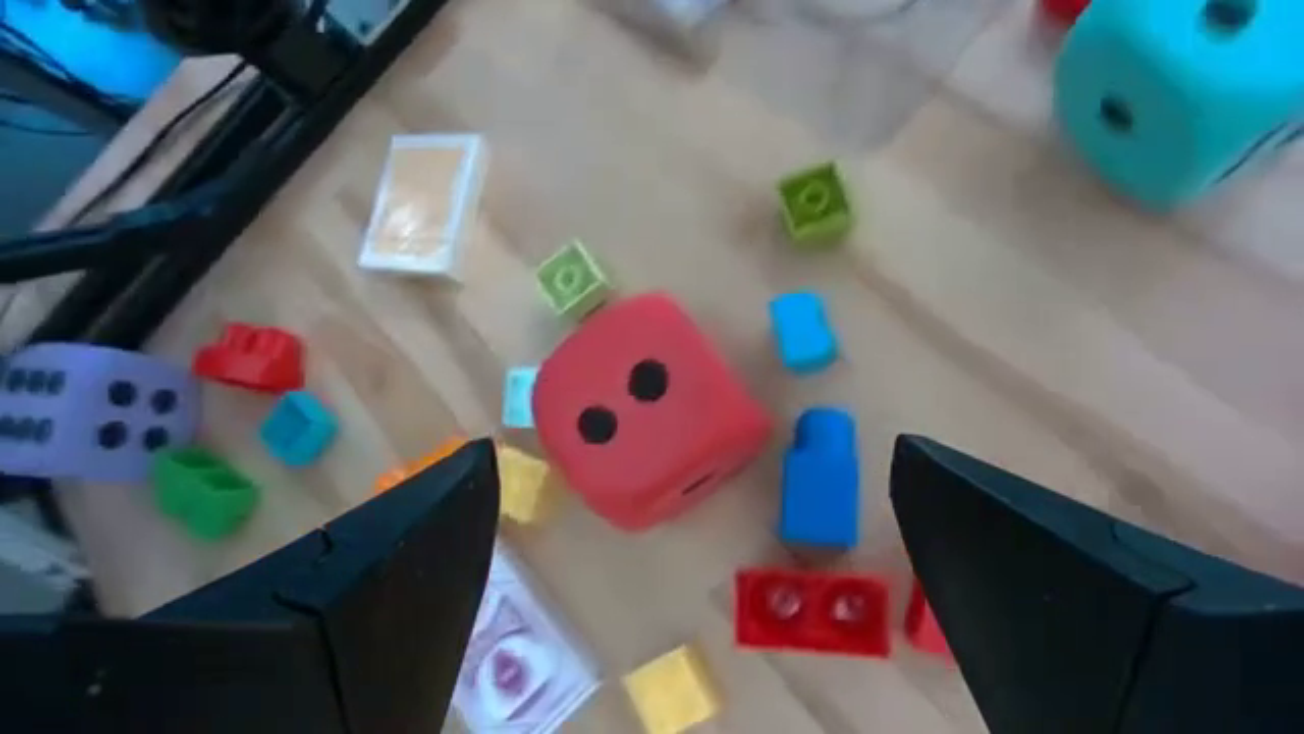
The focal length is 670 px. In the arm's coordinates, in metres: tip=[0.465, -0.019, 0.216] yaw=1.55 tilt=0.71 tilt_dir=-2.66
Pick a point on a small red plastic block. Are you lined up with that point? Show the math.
Small red plastic block: at (803, 610)
Where the gripper would land if lowered vertically: (845, 509)
Error right in the picture ≈ -0.018 m
Error up in the picture ≈ -0.040 m
Picture right, in the arm's axes = (cos(yaw), sin(yaw)) = (cos(1.55), sin(1.55)) = (0.021, 1.000)
Picture up, in the arm's axes = (-sin(yaw), cos(yaw)) = (-1.000, 0.021)
Move = error right × picture right + error up × picture up = -0.018 × (0.021, 1.000) + (-0.040) × (-1.000, 0.021) = (0.040, -0.019) m
Target = tip + move = (0.465, -0.019) + (0.040, -0.019) = (0.505, -0.038) m
Distance to move = √(0.040² + (-0.019)²) = 0.044 m
Lined up (within 0.02 m)? 0.044 ≥ 0.02, so no
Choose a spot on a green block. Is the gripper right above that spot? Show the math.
Green block: at (206, 496)
Where the gripper would land if lowered vertically: (845, 509)
Error right in the picture ≈ -0.365 m
Error up in the picture ≈ 0.009 m
Picture right, in the arm's axes = (cos(yaw), sin(yaw)) = (cos(1.55), sin(1.55)) = (0.021, 1.000)
Picture up, in the arm's axes = (-sin(yaw), cos(yaw)) = (-1.000, 0.021)
Move = error right × picture right + error up × picture up = -0.365 × (0.021, 1.000) + 0.009 × (-1.000, 0.021) = (-0.017, -0.365) m
Target = tip + move = (0.465, -0.019) + (-0.017, -0.365) = (0.448, -0.384) m
Distance to move = √((-0.017)² + (-0.365)²) = 0.365 m
Lined up (within 0.02 m)? 0.365 ≥ 0.02, so no
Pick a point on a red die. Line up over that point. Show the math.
Red die: at (648, 418)
Where the gripper would land if lowered vertically: (845, 509)
Error right in the picture ≈ -0.068 m
Error up in the picture ≈ 0.036 m
Picture right, in the arm's axes = (cos(yaw), sin(yaw)) = (cos(1.55), sin(1.55)) = (0.021, 1.000)
Picture up, in the arm's axes = (-sin(yaw), cos(yaw)) = (-1.000, 0.021)
Move = error right × picture right + error up × picture up = -0.068 × (0.021, 1.000) + 0.036 × (-1.000, 0.021) = (-0.037, -0.067) m
Target = tip + move = (0.465, -0.019) + (-0.037, -0.067) = (0.428, -0.086) m
Distance to move = √((-0.037)² + (-0.067)²) = 0.077 m
Lined up before the move (within 0.02 m)? 0.077 ≥ 0.02, so no
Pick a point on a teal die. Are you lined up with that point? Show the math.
Teal die: at (1178, 70)
Where the gripper would land if lowered vertically: (845, 509)
Error right in the picture ≈ 0.131 m
Error up in the picture ≈ 0.152 m
Picture right, in the arm's axes = (cos(yaw), sin(yaw)) = (cos(1.55), sin(1.55)) = (0.021, 1.000)
Picture up, in the arm's axes = (-sin(yaw), cos(yaw)) = (-1.000, 0.021)
Move = error right × picture right + error up × picture up = 0.131 × (0.021, 1.000) + 0.152 × (-1.000, 0.021) = (-0.149, 0.134) m
Target = tip + move = (0.465, -0.019) + (-0.149, 0.134) = (0.316, 0.115) m
Distance to move = √((-0.149)² + 0.134²) = 0.200 m
Lined up (within 0.02 m)? 0.200 ≥ 0.02, so no
